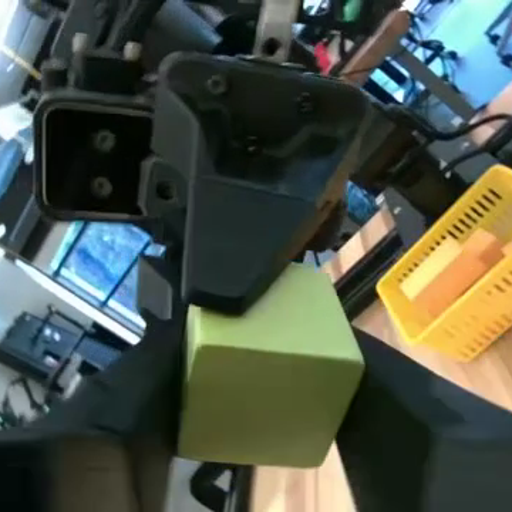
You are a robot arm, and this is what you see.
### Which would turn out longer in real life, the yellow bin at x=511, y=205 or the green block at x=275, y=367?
The yellow bin

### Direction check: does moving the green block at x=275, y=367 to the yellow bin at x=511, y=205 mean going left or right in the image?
Right

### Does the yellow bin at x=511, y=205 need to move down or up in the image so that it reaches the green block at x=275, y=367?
Down

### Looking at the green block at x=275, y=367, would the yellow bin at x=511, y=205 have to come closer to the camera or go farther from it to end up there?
Closer

